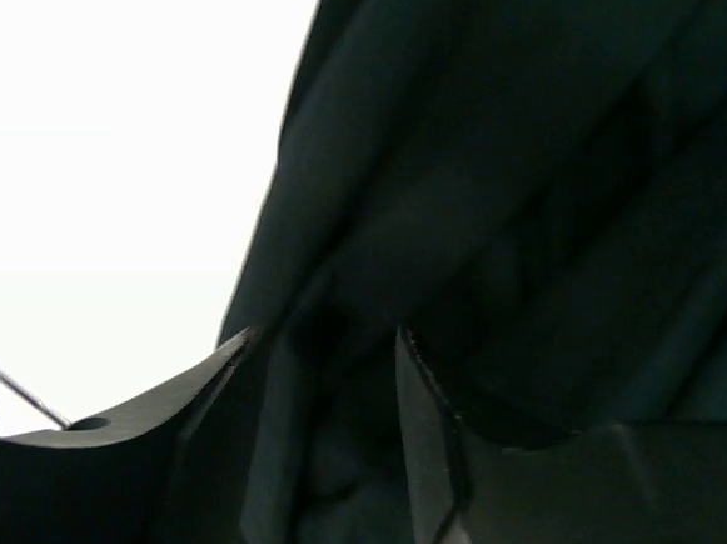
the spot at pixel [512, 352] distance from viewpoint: 15.5 centimetres
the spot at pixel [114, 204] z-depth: 21.6 centimetres
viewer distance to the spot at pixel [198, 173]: 19.0 centimetres
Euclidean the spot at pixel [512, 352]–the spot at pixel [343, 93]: 9.4 centimetres
